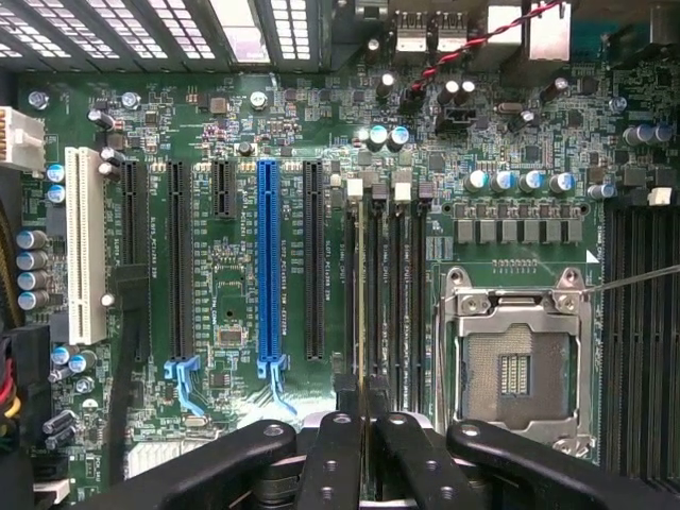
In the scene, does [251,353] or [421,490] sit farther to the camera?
[251,353]

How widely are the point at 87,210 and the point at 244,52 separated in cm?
9.6

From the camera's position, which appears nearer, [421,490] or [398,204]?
[421,490]

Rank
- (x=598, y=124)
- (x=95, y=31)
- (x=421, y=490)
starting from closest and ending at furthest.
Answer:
(x=421, y=490) < (x=95, y=31) < (x=598, y=124)

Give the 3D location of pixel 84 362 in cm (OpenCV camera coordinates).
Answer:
(-11.5, 4.6, 18.7)

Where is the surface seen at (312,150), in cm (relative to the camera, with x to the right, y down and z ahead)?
(-1.2, -5.1, 19.5)

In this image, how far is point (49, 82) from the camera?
19.0cm

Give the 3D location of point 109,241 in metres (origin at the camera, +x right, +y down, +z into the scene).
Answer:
(-0.106, -0.009, 0.193)

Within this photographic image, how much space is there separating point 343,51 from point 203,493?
0.180m

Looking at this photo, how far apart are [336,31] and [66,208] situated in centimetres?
14.4

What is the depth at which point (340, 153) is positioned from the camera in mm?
196

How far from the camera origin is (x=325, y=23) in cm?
15.5

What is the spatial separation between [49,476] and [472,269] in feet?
0.718

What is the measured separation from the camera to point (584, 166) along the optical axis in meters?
0.199

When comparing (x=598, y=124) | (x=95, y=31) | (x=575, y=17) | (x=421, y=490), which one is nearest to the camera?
(x=421, y=490)

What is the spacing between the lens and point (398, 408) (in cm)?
19.5

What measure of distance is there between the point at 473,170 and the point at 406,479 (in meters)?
0.152

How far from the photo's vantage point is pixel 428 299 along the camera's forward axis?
198 mm

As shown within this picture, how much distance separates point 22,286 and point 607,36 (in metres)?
0.291

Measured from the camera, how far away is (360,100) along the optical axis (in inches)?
7.65

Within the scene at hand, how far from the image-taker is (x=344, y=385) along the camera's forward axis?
144 millimetres

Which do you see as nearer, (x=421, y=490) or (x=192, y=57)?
(x=421, y=490)

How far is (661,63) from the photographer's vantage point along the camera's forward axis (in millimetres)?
200
